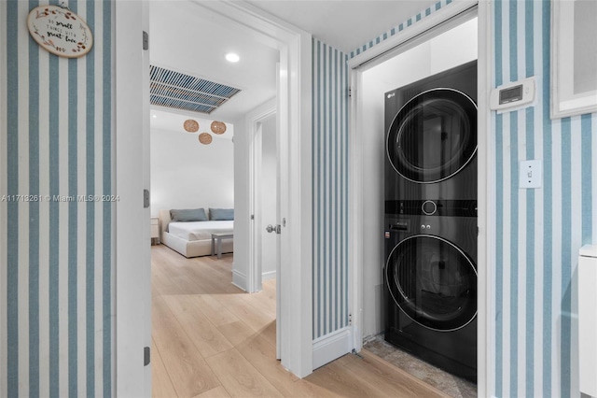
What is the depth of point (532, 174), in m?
1.221
